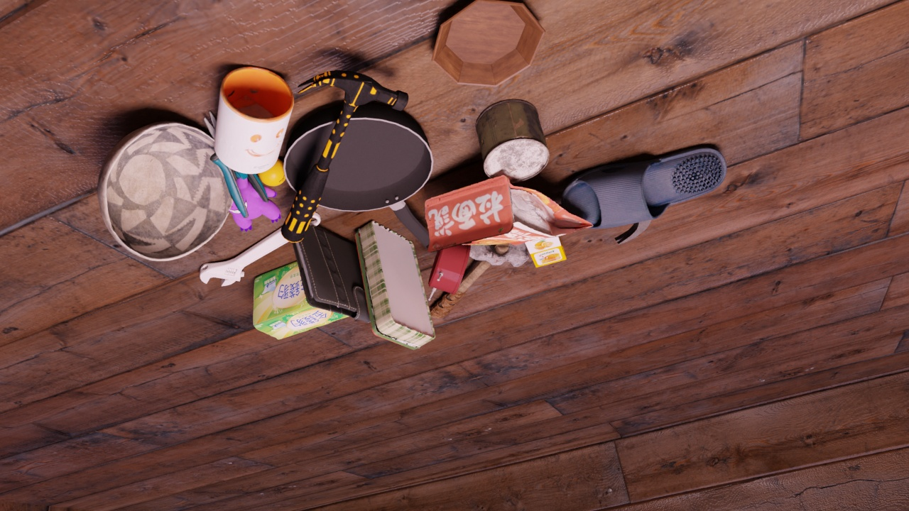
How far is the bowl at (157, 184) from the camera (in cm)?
83.8
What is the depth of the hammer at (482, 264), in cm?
126.8
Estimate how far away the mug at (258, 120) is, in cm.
79.1
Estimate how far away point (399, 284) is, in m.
1.04
